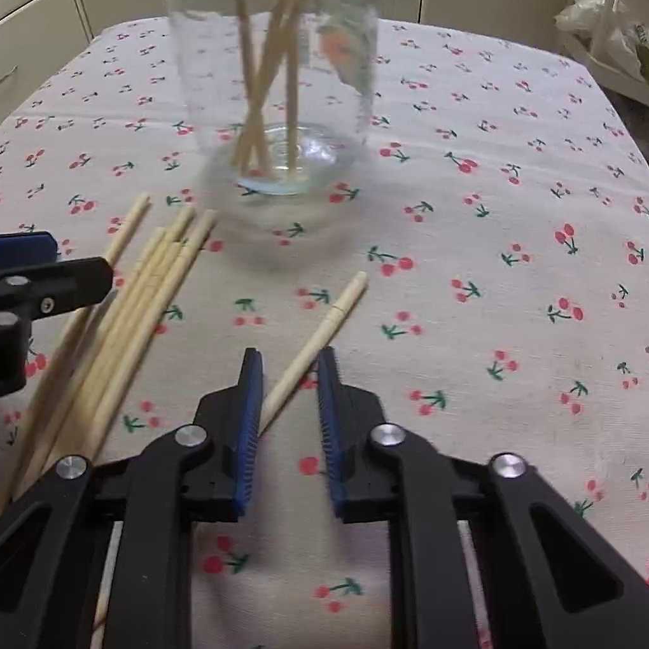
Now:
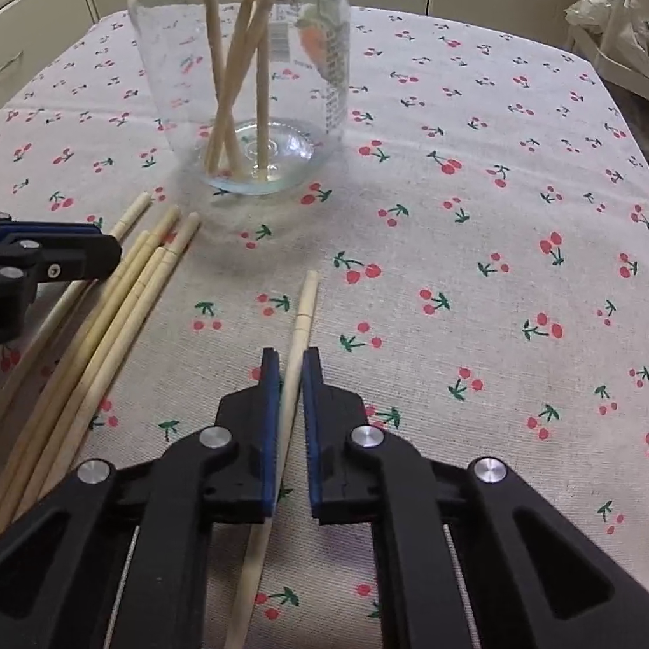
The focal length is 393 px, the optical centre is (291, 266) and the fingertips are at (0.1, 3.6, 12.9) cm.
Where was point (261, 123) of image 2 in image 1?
[291, 125]
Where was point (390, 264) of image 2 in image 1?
[422, 257]
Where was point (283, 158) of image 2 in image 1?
[307, 159]
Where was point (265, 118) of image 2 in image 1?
[294, 120]
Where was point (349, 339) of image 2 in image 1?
[390, 328]
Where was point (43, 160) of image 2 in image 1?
[58, 165]
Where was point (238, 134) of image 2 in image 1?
[266, 136]
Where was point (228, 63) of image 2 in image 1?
[261, 64]
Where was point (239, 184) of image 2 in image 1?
[268, 185]
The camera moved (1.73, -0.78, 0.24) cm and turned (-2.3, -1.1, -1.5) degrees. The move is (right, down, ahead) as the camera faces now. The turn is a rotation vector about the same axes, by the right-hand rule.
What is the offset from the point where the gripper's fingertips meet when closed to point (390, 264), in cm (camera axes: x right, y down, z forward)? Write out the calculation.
Match in image 1: (422, 257)
Lens distortion: small
Without the rotation = (422, 257) rotated by (2.3, 1.1, 1.5) degrees = (431, 245)
Shift in x = 431 - 390 = 41 px
Pixels from centre = 431 - 291 = 140 px
Depth = (focal length * move right - pixels from centre * move ahead) / shift = (393 * 1.73 - 140 * 0.24) / 41 = (679.89 - 33.6) / 41 = 646.29 / 41 = 15.8 cm
Right of the camera = (x - centre x) * depth / focal length = (390 - 291) * 15.8 / 393 = 4.0 cm
Down from the camera = (y - centre y) * depth / focal length = (264 - 266) * 15.8 / 393 = -0.1 cm
From the fingertips = (right, down, depth) - fingertips = (4.0, -0.1, 15.8) - (0.1, 3.6, 12.9) = (3.9, -3.7, 2.9) cm
Between the fingers? no
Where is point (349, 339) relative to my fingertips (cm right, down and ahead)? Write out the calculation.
Match in image 1: (390, 328)
Lens distortion: small
Without the rotation = (390, 328) rotated by (2.3, 1.1, 1.5) degrees = (396, 315)
Shift in x = 396 - 349 = 47 px
Pixels from centre = 396 - 291 = 105 px
Depth = (focal length * move right - pixels from centre * move ahead) / shift = (393 * 1.73 - 105 * 0.24) / 47 = (679.89 - 25.2) / 47 = 654.69 / 47 = 13.9 cm
Right of the camera = (x - centre x) * depth / focal length = (349 - 291) * 13.9 / 393 = 2.1 cm
Down from the camera = (y - centre y) * depth / focal length = (339 - 266) * 13.9 / 393 = 2.6 cm
From the fingertips = (right, down, depth) - fingertips = (2.1, 2.6, 13.9) - (0.1, 3.6, 12.9) = (2.0, -1.0, 1.0) cm
Between the fingers? maybe
